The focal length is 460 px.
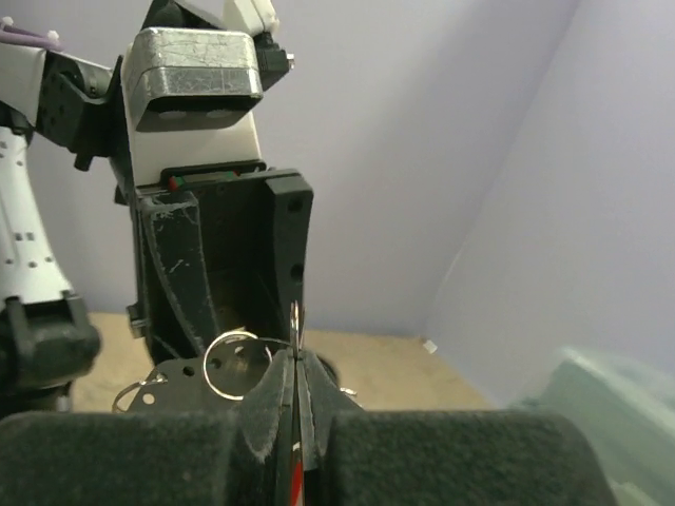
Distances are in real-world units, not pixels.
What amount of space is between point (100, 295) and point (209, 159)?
60.0 cm

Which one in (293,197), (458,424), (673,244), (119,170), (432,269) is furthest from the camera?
(432,269)

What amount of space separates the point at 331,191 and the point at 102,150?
55.7 cm

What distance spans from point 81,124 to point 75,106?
0.041 feet

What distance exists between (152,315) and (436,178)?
2.587 feet

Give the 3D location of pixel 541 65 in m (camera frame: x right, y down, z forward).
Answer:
(0.400, -0.369, 0.934)

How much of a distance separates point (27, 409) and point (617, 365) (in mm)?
707

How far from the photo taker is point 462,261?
1.02 m

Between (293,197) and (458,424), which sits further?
(293,197)

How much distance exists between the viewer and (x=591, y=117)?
0.83 metres

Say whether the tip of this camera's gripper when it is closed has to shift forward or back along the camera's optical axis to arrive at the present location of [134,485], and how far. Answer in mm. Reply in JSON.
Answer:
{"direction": "back", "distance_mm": 115}

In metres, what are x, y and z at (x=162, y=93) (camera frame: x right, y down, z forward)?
(-0.057, -0.052, 0.146)

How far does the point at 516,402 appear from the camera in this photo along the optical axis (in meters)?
0.67

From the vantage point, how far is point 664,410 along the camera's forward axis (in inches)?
21.06

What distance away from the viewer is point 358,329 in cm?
98.7

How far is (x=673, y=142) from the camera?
2.367 feet

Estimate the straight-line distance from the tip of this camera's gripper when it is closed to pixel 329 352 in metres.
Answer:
0.70

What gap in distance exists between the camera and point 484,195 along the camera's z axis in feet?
3.30

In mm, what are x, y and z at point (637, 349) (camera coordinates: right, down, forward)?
(448, 145, 714)

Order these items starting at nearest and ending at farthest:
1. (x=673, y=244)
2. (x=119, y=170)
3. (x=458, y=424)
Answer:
(x=458, y=424), (x=119, y=170), (x=673, y=244)

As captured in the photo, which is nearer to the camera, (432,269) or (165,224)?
(165,224)

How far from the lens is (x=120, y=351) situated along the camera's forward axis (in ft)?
2.00

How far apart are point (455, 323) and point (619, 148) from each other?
44.5 cm

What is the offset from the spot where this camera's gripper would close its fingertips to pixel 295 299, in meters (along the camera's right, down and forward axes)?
(-0.007, -0.015, 0.073)

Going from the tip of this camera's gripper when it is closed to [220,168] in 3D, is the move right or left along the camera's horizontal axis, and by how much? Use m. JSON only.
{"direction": "left", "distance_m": 0.039}

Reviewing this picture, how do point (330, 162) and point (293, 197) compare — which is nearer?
point (293, 197)

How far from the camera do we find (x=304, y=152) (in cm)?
76.1
